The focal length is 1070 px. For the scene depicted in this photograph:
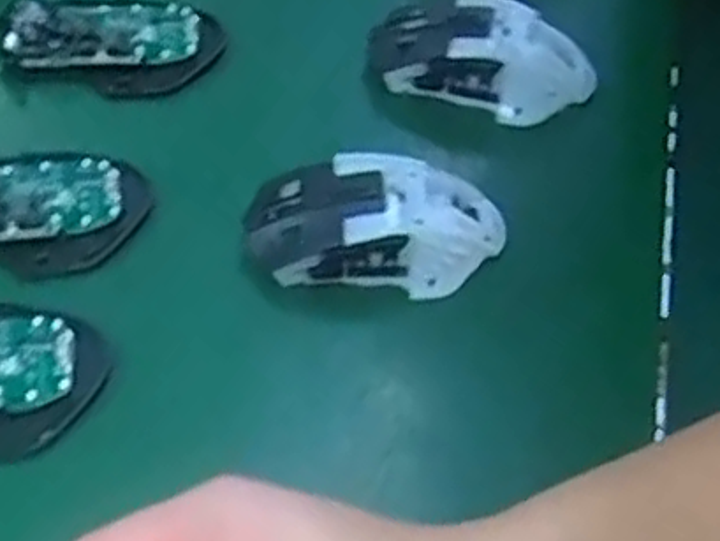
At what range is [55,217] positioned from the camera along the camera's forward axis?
49.0 cm

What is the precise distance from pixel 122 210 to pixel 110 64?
0.10 metres

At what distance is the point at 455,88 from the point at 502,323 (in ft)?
0.46

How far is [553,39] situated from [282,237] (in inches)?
7.51

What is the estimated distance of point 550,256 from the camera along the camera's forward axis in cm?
60.0

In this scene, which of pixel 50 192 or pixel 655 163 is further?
pixel 655 163

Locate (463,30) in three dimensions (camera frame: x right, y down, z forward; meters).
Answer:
(0.052, -0.119, 0.543)

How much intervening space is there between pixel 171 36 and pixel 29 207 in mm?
133

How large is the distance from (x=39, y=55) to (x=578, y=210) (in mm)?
296

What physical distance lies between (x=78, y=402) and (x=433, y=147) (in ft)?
0.77

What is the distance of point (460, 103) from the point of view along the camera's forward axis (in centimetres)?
55.4

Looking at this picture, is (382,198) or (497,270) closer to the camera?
(382,198)

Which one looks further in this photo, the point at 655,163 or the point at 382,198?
the point at 655,163

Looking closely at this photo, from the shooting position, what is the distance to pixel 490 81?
21.46 inches

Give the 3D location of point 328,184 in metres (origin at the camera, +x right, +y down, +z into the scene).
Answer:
(-0.014, -0.038, 0.478)

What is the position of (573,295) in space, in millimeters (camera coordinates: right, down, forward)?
(121, 14, 609)

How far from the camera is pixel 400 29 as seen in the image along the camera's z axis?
56.3 cm

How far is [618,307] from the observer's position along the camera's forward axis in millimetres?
613

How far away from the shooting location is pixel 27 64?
1.831 ft

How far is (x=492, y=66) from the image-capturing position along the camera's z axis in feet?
1.77

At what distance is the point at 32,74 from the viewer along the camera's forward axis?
56.0 cm
